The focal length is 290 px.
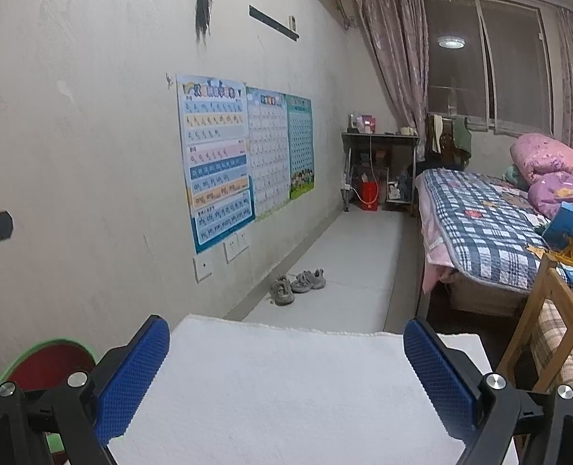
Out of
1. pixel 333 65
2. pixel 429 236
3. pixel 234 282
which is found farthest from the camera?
pixel 333 65

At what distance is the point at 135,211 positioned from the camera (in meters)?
0.687

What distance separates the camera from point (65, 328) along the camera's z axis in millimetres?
498

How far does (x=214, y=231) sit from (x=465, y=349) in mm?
858

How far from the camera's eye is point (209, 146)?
3.043 ft

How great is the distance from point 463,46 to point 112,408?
3.263m

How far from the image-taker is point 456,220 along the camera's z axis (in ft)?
2.690

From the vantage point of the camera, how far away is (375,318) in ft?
3.800

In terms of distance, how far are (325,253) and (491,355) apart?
1247 millimetres

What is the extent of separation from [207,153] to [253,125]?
0.325 metres

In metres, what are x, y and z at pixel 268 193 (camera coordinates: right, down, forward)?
(-0.083, -0.181, 1.350)

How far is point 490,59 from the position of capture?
1.936 m

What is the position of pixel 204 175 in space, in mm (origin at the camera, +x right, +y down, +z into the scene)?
(-270, -189, 926)

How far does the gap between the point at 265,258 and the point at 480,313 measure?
0.977 m

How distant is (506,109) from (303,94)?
2110 millimetres

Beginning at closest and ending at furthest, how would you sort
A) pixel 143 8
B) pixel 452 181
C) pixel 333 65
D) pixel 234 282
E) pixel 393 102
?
pixel 143 8, pixel 234 282, pixel 452 181, pixel 333 65, pixel 393 102

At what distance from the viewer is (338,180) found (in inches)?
96.17

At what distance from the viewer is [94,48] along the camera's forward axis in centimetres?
46.6

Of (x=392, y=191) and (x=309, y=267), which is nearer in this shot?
(x=309, y=267)

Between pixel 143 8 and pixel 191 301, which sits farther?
pixel 191 301

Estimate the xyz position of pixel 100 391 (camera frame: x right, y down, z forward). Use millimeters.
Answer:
(-52, 44, 59)

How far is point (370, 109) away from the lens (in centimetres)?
259.8

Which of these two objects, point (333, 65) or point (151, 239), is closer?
point (151, 239)
